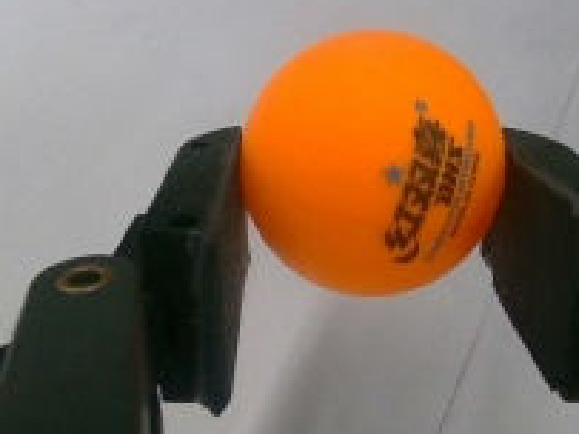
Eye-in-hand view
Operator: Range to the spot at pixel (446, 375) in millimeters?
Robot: 156 mm
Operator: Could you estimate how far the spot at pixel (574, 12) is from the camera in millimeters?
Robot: 238 mm
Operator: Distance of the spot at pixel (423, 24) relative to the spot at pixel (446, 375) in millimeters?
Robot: 133 mm
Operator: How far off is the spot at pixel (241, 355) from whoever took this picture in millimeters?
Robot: 156 mm
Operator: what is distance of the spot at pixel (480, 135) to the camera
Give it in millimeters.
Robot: 75 mm
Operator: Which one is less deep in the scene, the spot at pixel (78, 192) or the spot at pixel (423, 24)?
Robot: The spot at pixel (78, 192)
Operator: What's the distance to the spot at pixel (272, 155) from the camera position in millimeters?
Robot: 78 mm
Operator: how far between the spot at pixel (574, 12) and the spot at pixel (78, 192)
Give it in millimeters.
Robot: 195 mm
